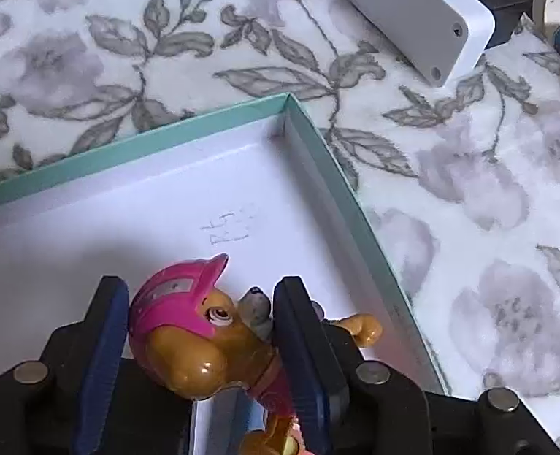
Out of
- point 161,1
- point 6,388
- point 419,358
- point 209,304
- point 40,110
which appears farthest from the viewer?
point 161,1

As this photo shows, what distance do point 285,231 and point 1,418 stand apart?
149 millimetres

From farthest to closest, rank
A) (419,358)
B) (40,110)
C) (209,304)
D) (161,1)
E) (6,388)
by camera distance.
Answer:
(161,1), (40,110), (419,358), (209,304), (6,388)

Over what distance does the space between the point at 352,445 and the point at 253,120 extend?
0.15 meters

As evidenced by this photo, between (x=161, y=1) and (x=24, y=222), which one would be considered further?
(x=161, y=1)

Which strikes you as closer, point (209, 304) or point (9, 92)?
point (209, 304)

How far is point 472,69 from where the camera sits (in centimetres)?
23.6

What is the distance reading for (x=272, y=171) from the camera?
209 millimetres

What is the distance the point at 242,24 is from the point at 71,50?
10.5 cm

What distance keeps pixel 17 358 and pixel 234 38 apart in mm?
205

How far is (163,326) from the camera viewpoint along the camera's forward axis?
10.7 cm

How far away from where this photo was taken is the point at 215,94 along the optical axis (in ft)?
0.74

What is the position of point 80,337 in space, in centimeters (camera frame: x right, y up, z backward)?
(-4.1, -2.4, -8.7)

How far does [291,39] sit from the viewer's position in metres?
0.24

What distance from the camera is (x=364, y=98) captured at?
233 mm

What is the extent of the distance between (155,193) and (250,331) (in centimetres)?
10.8

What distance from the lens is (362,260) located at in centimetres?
18.1

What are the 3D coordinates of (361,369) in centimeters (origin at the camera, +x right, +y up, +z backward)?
(1.7, -2.8, -8.6)

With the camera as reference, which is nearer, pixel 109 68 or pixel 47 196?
pixel 47 196

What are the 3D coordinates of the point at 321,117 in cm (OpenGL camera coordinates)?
(2.2, 5.6, -22.6)

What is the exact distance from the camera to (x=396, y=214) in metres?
0.21

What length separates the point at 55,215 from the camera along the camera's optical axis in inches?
7.45

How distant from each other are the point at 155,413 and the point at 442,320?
0.413 ft
